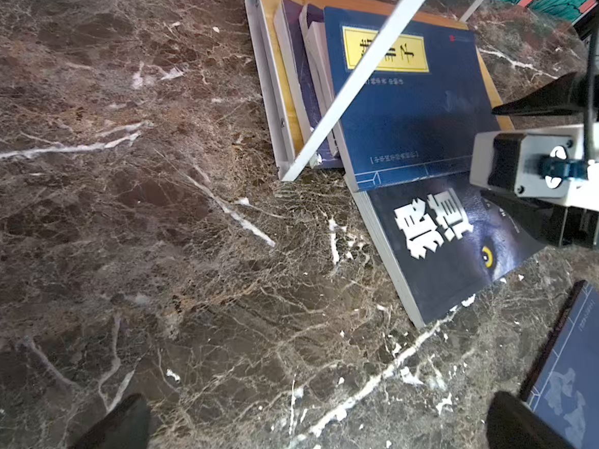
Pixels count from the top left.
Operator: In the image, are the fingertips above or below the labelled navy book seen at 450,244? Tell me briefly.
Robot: In the image, the fingertips are below the labelled navy book seen at 450,244.
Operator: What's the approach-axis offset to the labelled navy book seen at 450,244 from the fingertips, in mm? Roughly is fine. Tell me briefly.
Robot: About 220 mm, forward only.
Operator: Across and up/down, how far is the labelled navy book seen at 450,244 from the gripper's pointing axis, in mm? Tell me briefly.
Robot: The gripper should go 132 mm right and 85 mm down.
